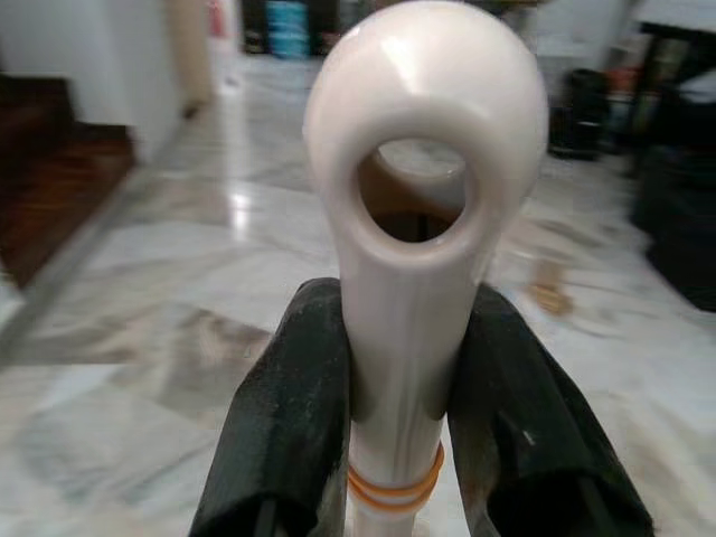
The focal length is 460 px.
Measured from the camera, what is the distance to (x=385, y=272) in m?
0.063

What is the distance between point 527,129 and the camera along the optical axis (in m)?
0.077

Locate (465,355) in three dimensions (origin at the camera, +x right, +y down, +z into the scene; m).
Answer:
(0.018, 0.015, 0.079)

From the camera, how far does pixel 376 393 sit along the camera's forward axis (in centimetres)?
7.9

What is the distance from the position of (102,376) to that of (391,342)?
3.792 ft

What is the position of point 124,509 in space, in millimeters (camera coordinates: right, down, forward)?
(-431, 440, 824)

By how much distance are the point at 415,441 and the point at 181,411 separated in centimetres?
100.0

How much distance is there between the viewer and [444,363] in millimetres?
76

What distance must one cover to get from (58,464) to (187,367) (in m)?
0.296

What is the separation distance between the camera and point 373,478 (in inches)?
3.87

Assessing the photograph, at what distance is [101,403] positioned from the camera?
97.5cm

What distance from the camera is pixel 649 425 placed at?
979 mm

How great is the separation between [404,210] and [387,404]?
3.5 centimetres

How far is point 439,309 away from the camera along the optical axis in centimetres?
6.7

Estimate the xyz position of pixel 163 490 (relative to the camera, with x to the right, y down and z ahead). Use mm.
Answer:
(-371, 418, 849)

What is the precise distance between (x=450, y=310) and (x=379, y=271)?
13mm

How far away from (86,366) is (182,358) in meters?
0.215

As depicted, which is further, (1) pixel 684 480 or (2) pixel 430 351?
(1) pixel 684 480

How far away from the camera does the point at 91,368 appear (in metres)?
1.050

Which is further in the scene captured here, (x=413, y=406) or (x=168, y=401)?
(x=168, y=401)

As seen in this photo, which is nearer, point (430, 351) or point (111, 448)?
point (430, 351)
